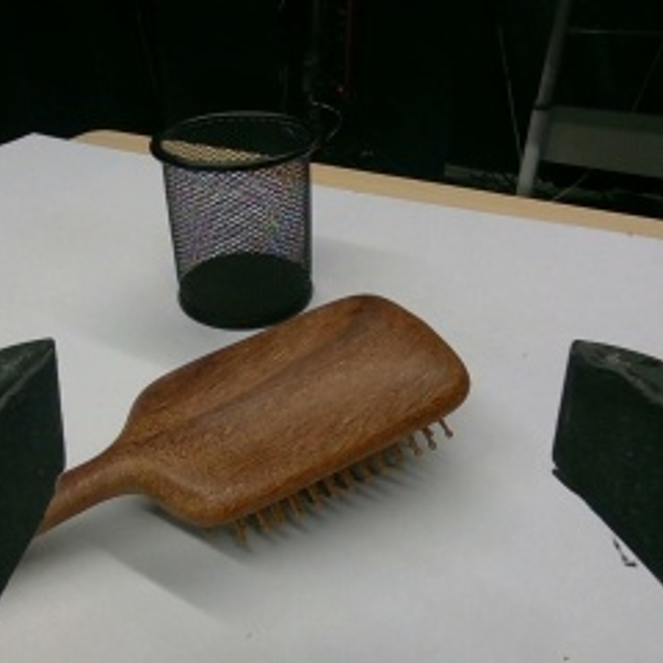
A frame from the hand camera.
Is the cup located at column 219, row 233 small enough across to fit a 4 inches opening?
yes
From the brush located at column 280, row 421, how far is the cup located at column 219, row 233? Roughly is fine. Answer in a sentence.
Taking depth into account, the brush located at column 280, row 421 and the cup located at column 219, row 233 are 0.13 meters apart.
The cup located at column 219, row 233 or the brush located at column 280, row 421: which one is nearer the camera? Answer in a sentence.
Of the cup located at column 219, row 233 and the brush located at column 280, row 421, the camera is closer to the brush.
